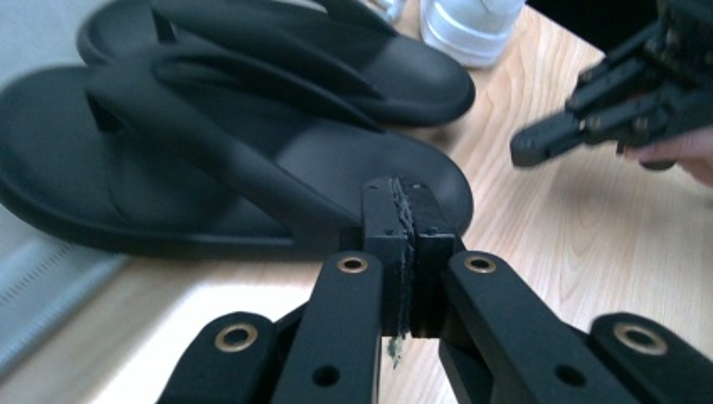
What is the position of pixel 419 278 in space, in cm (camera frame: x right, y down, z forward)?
(1.4, 1.7, 8.3)

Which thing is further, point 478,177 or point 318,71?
point 478,177

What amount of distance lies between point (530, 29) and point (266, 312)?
43.4cm

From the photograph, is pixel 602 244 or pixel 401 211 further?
pixel 602 244

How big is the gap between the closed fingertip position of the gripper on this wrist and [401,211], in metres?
0.02

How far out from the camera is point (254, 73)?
23.2 centimetres

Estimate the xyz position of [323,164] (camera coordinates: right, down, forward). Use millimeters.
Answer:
(-21, -24, 231)

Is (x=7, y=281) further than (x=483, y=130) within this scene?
No

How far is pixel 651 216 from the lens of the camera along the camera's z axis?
0.33 metres

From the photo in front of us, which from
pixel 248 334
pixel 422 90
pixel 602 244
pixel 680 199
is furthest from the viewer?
pixel 680 199

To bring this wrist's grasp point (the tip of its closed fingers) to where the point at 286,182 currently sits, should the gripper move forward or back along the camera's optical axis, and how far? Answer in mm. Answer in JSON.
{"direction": "forward", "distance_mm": 75}

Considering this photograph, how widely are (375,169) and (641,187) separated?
0.28 meters

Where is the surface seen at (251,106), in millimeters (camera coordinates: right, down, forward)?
(-67, -61, 232)

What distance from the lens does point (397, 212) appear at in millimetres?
92

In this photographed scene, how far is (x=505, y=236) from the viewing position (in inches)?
10.97

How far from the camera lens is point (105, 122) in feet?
0.66

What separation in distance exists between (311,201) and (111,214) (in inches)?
3.89

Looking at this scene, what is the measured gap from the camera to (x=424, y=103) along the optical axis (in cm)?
26.0

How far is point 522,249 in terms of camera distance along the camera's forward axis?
27.6 centimetres

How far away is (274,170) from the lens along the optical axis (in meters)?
0.18

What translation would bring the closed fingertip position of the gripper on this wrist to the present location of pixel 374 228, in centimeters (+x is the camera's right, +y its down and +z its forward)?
(-0.6, 0.4, -2.8)

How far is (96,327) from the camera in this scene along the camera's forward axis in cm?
18.8

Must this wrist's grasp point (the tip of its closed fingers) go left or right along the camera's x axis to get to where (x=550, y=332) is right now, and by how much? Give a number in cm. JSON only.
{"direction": "right", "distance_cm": 2.0}

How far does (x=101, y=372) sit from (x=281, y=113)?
17.2 centimetres

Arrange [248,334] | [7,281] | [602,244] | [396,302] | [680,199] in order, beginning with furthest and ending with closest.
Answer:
[680,199] → [602,244] → [7,281] → [396,302] → [248,334]

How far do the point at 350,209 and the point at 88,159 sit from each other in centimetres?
14.3

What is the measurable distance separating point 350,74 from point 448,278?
0.20m
